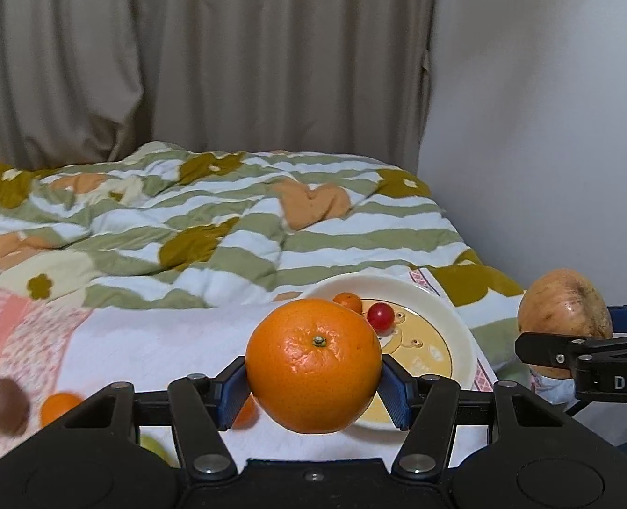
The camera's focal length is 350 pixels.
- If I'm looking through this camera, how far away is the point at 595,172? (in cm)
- It's 57.6 centimeters away.
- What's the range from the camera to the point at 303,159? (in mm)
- 1253 millimeters from the camera.
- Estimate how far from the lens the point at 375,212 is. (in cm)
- Its depth is about 95.8 centimeters.
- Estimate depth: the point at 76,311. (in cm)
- Estimated at 39.5 centimeters.
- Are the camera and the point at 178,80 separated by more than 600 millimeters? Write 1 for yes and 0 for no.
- 1
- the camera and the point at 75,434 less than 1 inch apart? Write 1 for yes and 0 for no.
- 0
